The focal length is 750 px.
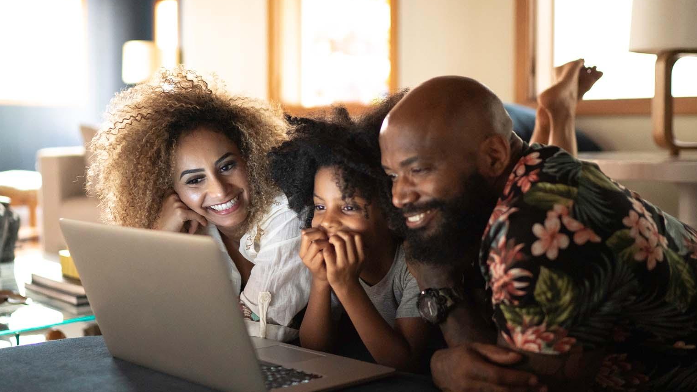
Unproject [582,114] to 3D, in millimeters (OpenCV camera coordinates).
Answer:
(1131, -392, 3636)

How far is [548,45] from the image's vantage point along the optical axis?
12.7ft

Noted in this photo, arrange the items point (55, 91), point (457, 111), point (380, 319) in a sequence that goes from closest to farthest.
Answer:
point (457, 111)
point (380, 319)
point (55, 91)

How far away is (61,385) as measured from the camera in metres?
1.05

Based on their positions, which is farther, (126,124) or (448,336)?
(126,124)

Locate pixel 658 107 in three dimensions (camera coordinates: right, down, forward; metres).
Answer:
(1.06, -0.30, 2.57)

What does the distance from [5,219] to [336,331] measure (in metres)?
1.43

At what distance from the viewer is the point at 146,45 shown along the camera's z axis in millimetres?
6656

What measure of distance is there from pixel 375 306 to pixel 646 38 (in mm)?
1600

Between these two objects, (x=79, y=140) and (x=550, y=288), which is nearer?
(x=550, y=288)

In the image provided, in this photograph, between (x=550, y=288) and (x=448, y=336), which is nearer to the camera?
(x=550, y=288)

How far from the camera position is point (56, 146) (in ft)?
24.6

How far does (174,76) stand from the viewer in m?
1.80

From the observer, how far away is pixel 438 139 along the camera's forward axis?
95 cm

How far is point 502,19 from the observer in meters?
4.06

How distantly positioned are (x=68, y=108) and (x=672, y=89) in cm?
638

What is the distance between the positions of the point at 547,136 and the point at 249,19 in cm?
378

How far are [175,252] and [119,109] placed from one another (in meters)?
0.96

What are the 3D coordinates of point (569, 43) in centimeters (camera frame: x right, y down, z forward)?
(112, -77, 382)

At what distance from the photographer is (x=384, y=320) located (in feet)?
4.17

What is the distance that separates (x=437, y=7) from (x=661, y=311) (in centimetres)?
368

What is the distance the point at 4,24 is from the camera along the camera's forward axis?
707 centimetres

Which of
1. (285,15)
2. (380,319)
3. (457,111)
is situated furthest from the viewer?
(285,15)
